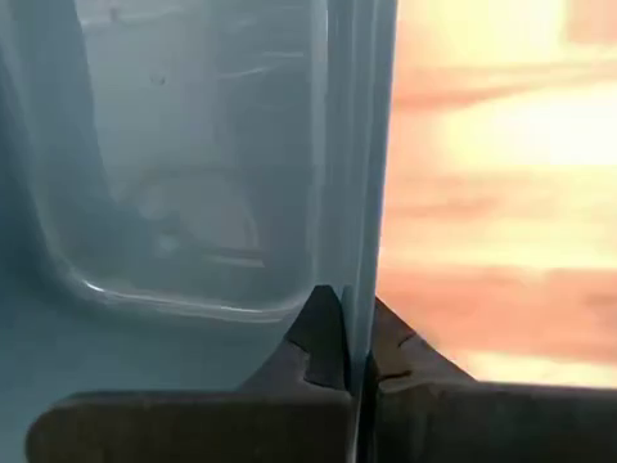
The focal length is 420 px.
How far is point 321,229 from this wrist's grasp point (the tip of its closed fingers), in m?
0.048

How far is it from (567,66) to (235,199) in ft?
0.452

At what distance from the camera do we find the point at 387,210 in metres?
0.191

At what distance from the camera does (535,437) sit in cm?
3.5

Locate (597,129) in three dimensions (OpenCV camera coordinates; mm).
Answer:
(113, -40, 169)

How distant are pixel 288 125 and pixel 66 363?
11.2 cm

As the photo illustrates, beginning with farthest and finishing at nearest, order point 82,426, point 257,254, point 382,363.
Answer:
point 257,254, point 382,363, point 82,426

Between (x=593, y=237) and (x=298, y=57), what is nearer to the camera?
(x=298, y=57)

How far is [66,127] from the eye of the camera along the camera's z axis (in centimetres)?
15.2

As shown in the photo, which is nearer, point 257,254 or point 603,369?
point 257,254

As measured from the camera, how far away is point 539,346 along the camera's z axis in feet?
0.630

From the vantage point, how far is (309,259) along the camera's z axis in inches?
6.24

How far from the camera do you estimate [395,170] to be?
0.187m

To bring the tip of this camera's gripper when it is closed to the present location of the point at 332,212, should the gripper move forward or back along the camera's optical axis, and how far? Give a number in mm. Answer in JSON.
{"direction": "forward", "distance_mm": 37}

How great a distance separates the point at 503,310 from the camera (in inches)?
7.55

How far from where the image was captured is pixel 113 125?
0.491 ft

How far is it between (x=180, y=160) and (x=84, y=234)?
55 mm

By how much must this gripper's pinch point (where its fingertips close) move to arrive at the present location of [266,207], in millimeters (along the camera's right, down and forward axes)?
(-20, -28, 43)

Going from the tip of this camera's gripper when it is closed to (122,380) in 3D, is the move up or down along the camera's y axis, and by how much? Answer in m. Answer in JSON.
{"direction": "down", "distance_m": 0.031}

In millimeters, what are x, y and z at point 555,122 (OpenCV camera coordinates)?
(98, -43, 171)

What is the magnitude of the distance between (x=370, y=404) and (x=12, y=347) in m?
0.132

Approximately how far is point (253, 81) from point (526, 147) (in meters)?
0.114

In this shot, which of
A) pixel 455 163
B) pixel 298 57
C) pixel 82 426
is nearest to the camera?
pixel 82 426

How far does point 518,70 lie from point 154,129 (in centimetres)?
14.3

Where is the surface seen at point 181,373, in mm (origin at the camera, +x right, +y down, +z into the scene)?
(-45, 50, 143)

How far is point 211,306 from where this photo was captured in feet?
0.552

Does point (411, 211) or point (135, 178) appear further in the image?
point (411, 211)
